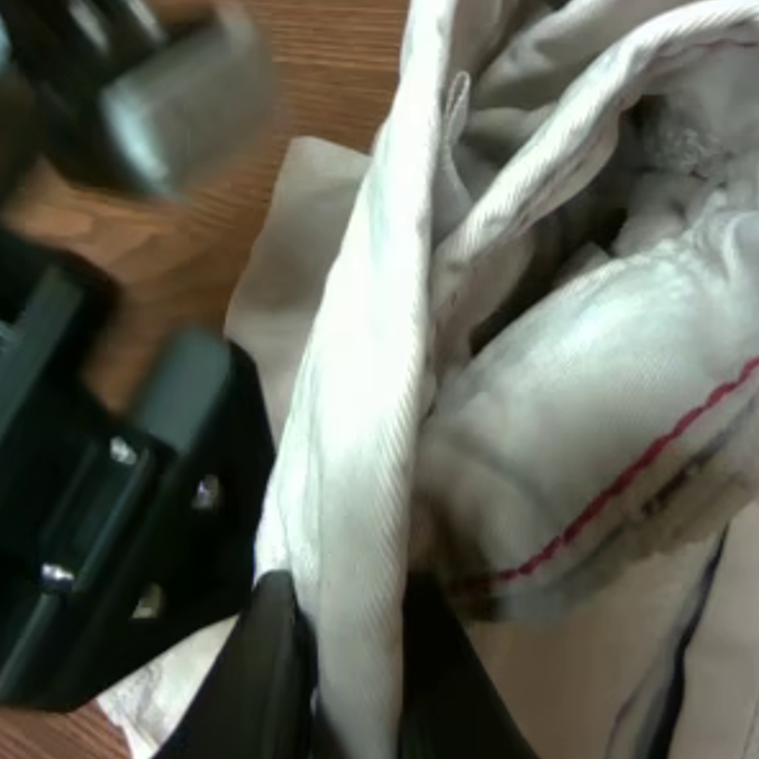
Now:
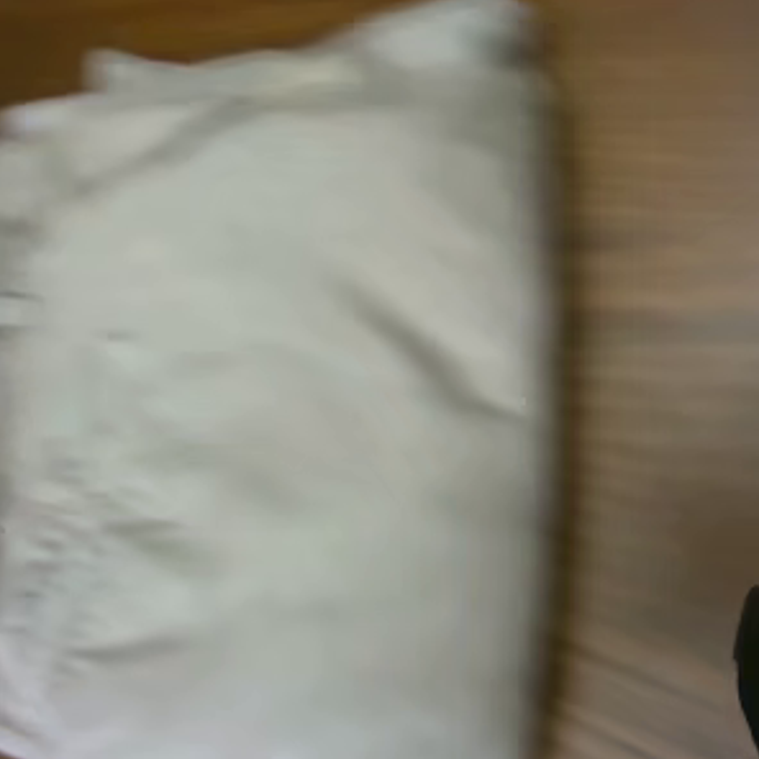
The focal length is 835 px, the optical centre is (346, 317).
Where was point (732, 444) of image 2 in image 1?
out of view
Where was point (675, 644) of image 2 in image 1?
out of view
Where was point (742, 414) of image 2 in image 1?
out of view
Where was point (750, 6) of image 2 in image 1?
out of view
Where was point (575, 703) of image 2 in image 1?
out of view
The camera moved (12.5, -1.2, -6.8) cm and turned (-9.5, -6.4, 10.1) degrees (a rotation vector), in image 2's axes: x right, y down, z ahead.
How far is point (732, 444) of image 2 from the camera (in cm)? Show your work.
In image 1: out of view, so can't triangulate
Depth by eye ≈ 24.1 cm
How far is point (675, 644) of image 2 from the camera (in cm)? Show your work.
In image 1: out of view, so can't triangulate
Depth by eye ≈ 24.3 cm
